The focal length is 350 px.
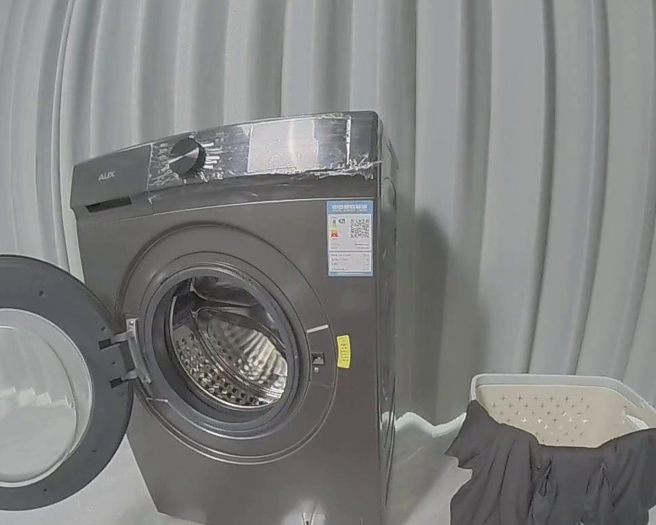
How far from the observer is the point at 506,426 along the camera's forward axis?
475mm

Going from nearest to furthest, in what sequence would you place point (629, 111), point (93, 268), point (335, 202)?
point (335, 202) → point (93, 268) → point (629, 111)

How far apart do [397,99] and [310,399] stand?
0.849 metres

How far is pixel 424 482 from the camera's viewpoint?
0.806m

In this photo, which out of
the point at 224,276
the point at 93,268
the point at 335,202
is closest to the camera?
the point at 335,202

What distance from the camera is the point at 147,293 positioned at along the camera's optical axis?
645 millimetres

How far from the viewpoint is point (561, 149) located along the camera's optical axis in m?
0.940

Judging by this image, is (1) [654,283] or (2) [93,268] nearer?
(2) [93,268]

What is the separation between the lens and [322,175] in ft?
1.716

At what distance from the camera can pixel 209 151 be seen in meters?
0.568

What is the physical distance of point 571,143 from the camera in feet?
2.993

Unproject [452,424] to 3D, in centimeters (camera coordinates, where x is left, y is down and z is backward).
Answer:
(-41.8, 54.5, -106.4)

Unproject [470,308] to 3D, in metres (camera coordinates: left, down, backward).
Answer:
(-0.443, 0.131, -1.043)

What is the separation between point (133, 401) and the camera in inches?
26.80

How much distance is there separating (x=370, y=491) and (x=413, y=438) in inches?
20.06

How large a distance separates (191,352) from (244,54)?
87.5 centimetres

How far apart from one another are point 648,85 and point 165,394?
1.552 m

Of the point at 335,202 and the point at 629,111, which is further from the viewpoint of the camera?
the point at 629,111

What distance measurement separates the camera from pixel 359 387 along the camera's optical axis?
554 mm

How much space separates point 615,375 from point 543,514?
2.623ft

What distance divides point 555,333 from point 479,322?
0.841 ft

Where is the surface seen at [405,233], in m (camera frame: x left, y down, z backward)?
(-0.227, -0.092, -1.059)

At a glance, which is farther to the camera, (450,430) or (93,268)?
(450,430)
